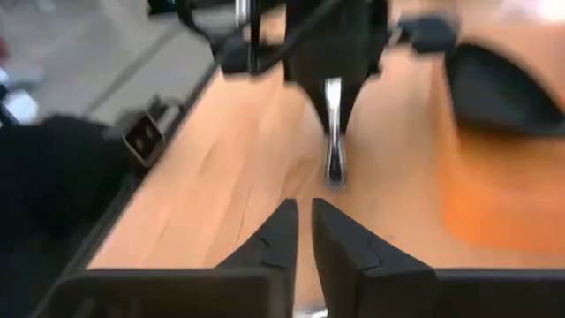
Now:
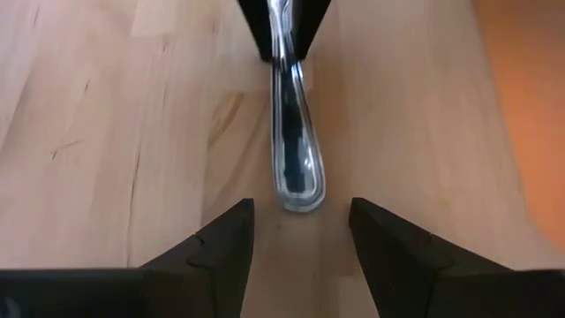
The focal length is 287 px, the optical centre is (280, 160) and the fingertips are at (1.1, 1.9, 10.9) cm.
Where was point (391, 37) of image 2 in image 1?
[390, 137]
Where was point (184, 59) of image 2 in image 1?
[280, 141]
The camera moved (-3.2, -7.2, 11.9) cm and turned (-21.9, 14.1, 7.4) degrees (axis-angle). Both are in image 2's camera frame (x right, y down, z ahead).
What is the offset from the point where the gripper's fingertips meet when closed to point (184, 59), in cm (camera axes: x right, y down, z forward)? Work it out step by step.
In image 1: (280, 141)
Lens distortion: small
Without the rotation = (280, 141) rotated by (21.9, -14.1, -7.4) degrees = (192, 24)
Parallax in y = 24 - 59 = -35 px
Pixels from centre = 24 - 160 = -136 px
Depth = (focal length * move down - pixels from centre * move ahead) / parallax = (287 * (-7.2) - (-136) * 11.9) / (-35) = (-2066.4 - (-1618.4)) / (-35) = -448 / (-35) = 12.8 cm
Right of the camera = (x - centre x) * depth / focal length = (184 - 280) * 12.8 / 287 = -4.3 cm
Down from the camera = (y - centre y) * depth / focal length = (59 - 160) * 12.8 / 287 = -4.5 cm
Offset = (right, down, depth) - fingertips = (-4.3, -4.5, 12.8) - (1.1, 1.9, 10.9) = (-5.4, -6.4, 1.9) cm
Between the fingers? no
